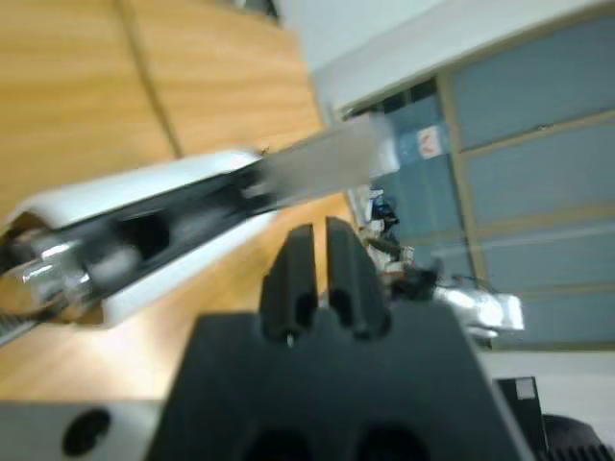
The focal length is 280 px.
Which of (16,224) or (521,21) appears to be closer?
(16,224)

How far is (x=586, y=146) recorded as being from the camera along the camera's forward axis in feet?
6.338

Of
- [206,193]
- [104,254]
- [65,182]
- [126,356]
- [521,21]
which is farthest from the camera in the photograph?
[521,21]

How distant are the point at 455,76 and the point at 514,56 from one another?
371 millimetres

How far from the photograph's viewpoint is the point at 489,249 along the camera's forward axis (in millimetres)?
2504

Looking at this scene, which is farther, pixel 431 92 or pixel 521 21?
pixel 431 92

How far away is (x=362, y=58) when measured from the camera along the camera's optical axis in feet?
6.689

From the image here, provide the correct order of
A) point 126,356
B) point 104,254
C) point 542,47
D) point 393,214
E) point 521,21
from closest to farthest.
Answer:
point 104,254 < point 126,356 < point 521,21 < point 542,47 < point 393,214

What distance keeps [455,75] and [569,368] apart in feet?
8.701

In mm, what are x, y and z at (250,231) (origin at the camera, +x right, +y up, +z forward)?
(-64, 17, 286)

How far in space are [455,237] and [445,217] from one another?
21.3 cm

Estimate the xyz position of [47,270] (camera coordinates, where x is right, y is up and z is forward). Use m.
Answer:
(-0.157, -0.013, 0.166)

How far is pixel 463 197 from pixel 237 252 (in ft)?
7.734

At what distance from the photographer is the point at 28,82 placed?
0.999 ft

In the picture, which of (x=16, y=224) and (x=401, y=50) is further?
(x=401, y=50)

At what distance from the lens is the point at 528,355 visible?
2.724 metres

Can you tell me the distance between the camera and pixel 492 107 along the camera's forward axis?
204.6 cm

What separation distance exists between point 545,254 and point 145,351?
290.4 centimetres

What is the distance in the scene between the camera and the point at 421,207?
259.3 centimetres

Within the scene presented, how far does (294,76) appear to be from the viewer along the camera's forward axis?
0.801m

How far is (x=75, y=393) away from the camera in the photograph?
31.9 centimetres

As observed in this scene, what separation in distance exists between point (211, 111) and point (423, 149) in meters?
1.990

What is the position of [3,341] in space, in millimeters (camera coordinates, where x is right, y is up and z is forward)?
(-293, -87, 257)
